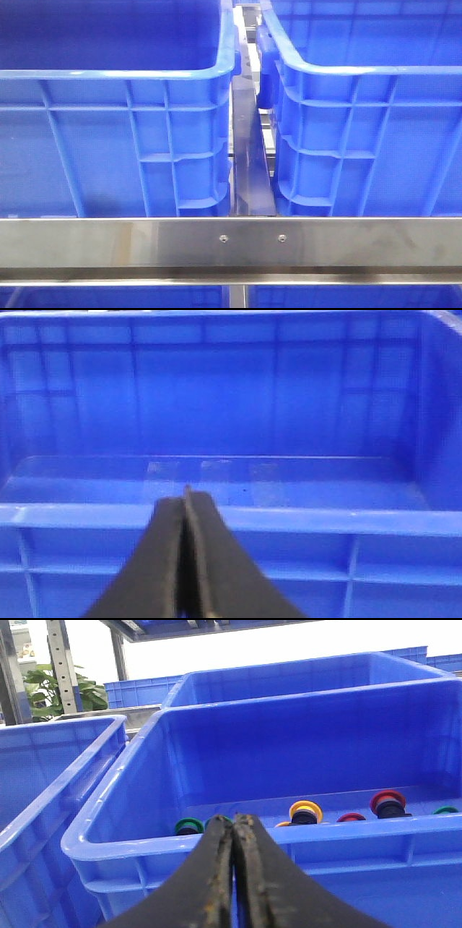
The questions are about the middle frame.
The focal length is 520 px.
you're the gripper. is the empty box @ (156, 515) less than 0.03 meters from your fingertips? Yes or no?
Yes.
